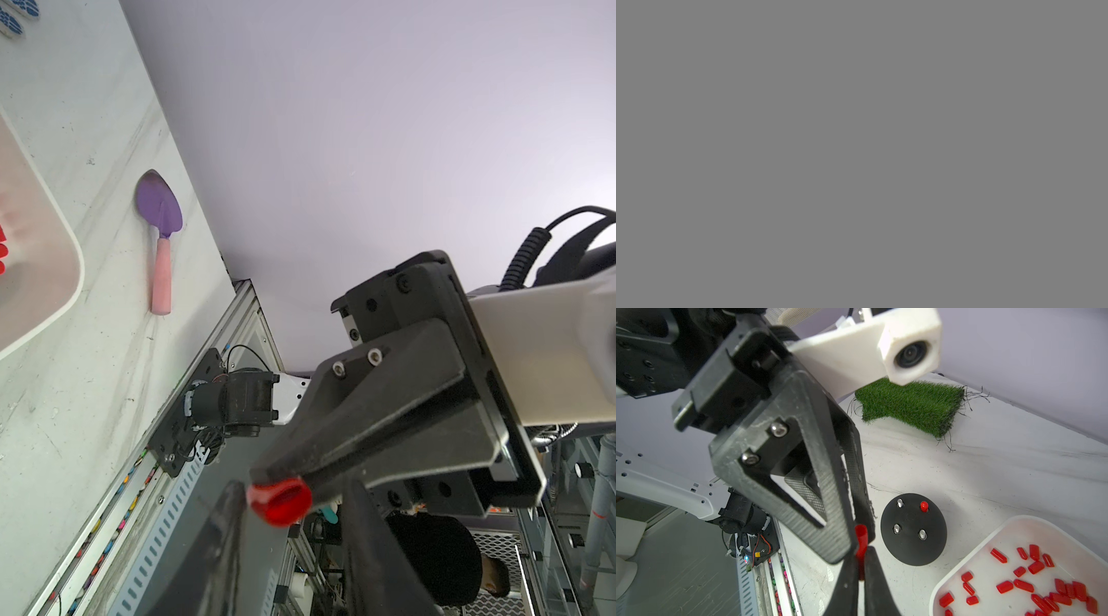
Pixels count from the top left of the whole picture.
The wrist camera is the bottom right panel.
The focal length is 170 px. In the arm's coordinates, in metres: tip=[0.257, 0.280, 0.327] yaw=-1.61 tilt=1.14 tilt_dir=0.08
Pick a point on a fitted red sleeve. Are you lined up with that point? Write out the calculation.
Fitted red sleeve: at (924, 506)
Where the gripper would land if lowered straight down: (860, 556)
Offset right in the picture: about 0.061 m
Offset up in the picture: about 0.097 m
Picture right, in the arm's axes = (cos(yaw), sin(yaw)) = (cos(-1.61), sin(-1.61)) = (-0.039, -0.999)
Picture up, in the arm's axes = (-sin(yaw), cos(yaw)) = (0.999, -0.039)
Move = offset right * picture right + offset up * picture up = 0.061 * (-0.039, -0.999) + 0.097 * (0.999, -0.039) = (0.095, -0.065) m
New position = tip + move = (0.257, 0.280) + (0.095, -0.065) = (0.352, 0.215) m
Length of the move = sqrt(0.095^2 + (-0.065)^2) = 0.115 m
Lined up (within 0.02 m)? 0.115 >= 0.02, so no
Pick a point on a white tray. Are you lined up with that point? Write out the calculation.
White tray: at (1002, 540)
Where the gripper would land if lowered straight down: (860, 556)
Offset right in the picture: about 0.201 m
Offset up in the picture: about 0.072 m
Picture right, in the arm's axes = (cos(yaw), sin(yaw)) = (cos(-1.61), sin(-1.61)) = (-0.039, -0.999)
Picture up, in the arm's axes = (-sin(yaw), cos(yaw)) = (0.999, -0.039)
Move = offset right * picture right + offset up * picture up = 0.201 * (-0.039, -0.999) + 0.072 * (0.999, -0.039) = (0.064, -0.204) m
New position = tip + move = (0.257, 0.280) + (0.064, -0.204) = (0.321, 0.076) m
Length of the move = sqrt(0.064^2 + (-0.204)^2) = 0.214 m
Lined up (within 0.02 m)? 0.214 >= 0.02, so no
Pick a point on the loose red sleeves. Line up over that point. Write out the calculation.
Loose red sleeves: at (1022, 584)
Where the gripper would land if lowered straight down: (860, 556)
Offset right in the picture: about 0.200 m
Offset up in the picture: about 0.006 m, ignoring height (the point only appears below the landing spot because of the viewpoint)
Picture right, in the arm's axes = (cos(yaw), sin(yaw)) = (cos(-1.61), sin(-1.61)) = (-0.039, -0.999)
Picture up, in the arm's axes = (-sin(yaw), cos(yaw)) = (0.999, -0.039)
Move = offset right * picture right + offset up * picture up = 0.200 * (-0.039, -0.999) + 0.006 * (0.999, -0.039) = (-0.002, -0.200) m
New position = tip + move = (0.257, 0.280) + (-0.002, -0.200) = (0.255, 0.080) m
Length of the move = sqrt((-0.002)^2 + (-0.200)^2) = 0.200 m
Already lined up (within 0.02 m)? 0.200 >= 0.02, so no
